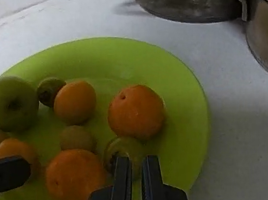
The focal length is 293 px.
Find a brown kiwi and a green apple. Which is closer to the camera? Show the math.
Brown kiwi: at (76, 139), depth ≈ 19.8 cm
Green apple: at (9, 102), depth ≈ 22.0 cm
Comparison: 19.8 < 22.0
Closer: brown kiwi
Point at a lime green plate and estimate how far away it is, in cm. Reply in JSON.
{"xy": [178, 101], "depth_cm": 22.9}
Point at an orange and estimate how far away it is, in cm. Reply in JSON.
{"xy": [73, 179], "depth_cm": 16.7}
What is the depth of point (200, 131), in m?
0.20
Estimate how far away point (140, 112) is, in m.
0.20
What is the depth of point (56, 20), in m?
0.40
